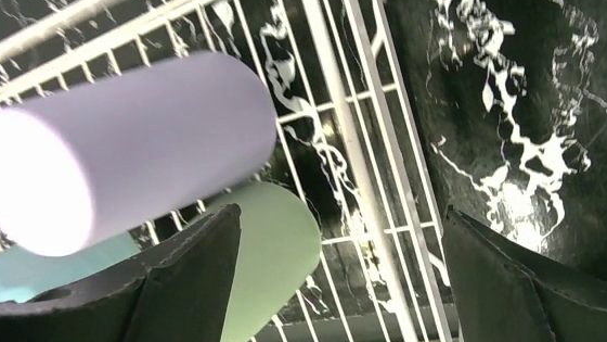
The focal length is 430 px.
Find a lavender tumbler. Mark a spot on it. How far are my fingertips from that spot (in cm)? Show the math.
Where the fingertips would meet: at (338, 219), depth ≈ 14.9 cm
Lavender tumbler: at (94, 160), depth ≈ 15.4 cm
Ahead = object depth - fingertip depth = 15.4 - 14.9 = 0.5 cm
Right of the fingertips ≈ -8.9 cm
Down from the fingertips ≈ -2.1 cm
Distance = √(ahead² + right² + down²) = √(0.5² + (-8.9)² + (-2.1)²) = 9.2 cm
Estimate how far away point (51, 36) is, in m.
0.355
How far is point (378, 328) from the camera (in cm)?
33.8
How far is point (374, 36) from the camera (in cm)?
27.6
